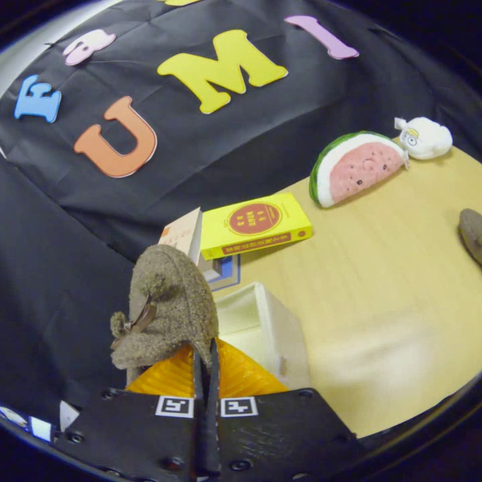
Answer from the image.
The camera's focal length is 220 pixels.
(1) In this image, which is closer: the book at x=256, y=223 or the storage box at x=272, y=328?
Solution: the storage box
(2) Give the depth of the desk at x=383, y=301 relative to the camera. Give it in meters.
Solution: 0.261 meters
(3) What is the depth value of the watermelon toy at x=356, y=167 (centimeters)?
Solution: 39.9 centimeters
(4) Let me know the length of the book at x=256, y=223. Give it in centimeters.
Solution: 26.5 centimeters
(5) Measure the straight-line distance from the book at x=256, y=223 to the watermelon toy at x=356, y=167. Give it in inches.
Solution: 12.0 inches
